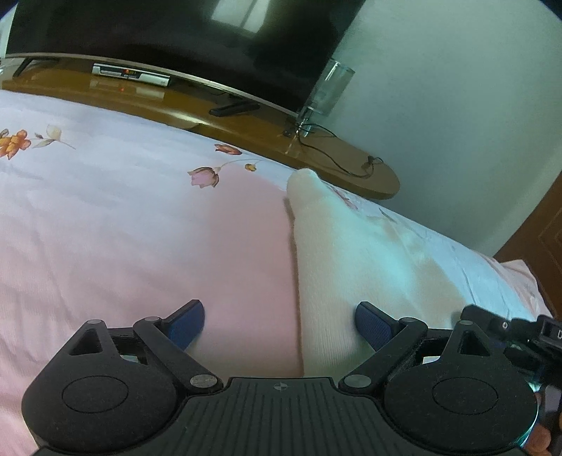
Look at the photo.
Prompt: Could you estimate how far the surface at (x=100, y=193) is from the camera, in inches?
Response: 6.3

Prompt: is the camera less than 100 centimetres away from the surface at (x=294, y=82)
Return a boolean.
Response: True

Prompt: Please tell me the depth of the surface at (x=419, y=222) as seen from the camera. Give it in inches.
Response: 51.6

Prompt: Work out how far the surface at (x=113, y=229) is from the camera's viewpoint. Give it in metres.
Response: 0.148

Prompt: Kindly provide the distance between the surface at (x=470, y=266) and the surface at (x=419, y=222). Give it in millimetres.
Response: 944

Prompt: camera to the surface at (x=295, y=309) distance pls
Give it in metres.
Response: 0.174

